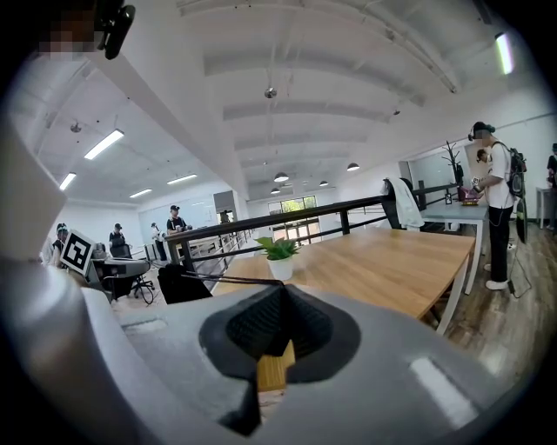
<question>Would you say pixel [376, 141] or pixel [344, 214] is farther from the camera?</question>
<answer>Pixel [376, 141], it's more distant.</answer>
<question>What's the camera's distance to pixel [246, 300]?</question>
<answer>It's about 7.2 centimeters away.</answer>
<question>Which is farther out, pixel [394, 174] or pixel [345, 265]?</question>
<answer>My answer is pixel [394, 174].</answer>
